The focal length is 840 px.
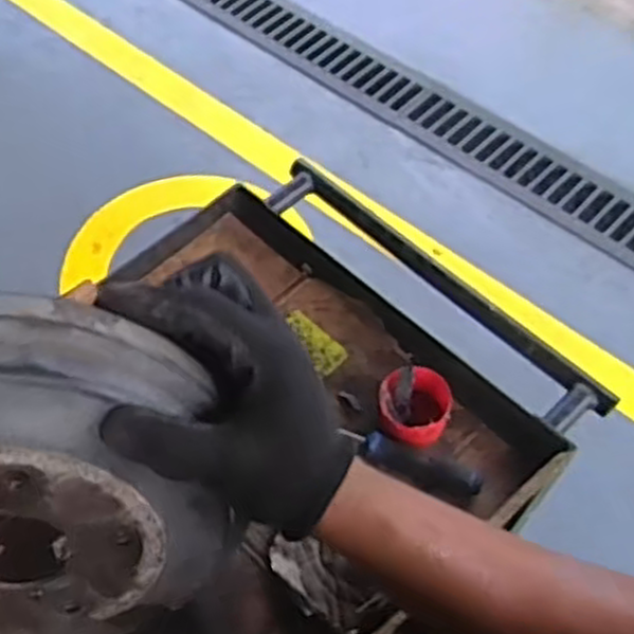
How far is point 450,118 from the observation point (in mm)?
2203

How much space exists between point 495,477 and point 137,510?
46.2 centimetres

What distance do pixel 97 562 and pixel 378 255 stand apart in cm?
57.8

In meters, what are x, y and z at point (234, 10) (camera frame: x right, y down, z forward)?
(-0.235, -0.855, 2.414)

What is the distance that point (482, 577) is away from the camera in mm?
426

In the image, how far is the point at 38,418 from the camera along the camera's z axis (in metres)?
0.37

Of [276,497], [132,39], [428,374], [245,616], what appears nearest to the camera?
[276,497]

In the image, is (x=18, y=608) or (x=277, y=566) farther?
(x=277, y=566)

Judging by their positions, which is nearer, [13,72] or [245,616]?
[245,616]

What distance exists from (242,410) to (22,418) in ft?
0.33

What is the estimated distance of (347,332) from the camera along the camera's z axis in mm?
864

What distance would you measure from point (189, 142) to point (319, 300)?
1.29 metres

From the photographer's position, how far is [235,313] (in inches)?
15.43

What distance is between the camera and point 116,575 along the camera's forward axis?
1.420 ft

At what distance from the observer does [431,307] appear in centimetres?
91.4

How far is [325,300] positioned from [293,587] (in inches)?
12.66

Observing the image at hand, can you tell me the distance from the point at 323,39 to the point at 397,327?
1651 mm

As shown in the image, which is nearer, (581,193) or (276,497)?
(276,497)

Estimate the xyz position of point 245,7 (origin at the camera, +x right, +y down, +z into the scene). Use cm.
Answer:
(-20.6, -86.1, 241.8)

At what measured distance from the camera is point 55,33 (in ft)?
7.54

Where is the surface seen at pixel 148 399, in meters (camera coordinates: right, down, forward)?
(-0.078, 0.038, 0.381)

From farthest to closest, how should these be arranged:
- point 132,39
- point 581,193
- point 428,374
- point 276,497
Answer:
point 132,39, point 581,193, point 428,374, point 276,497

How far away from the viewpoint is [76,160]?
2.10 meters
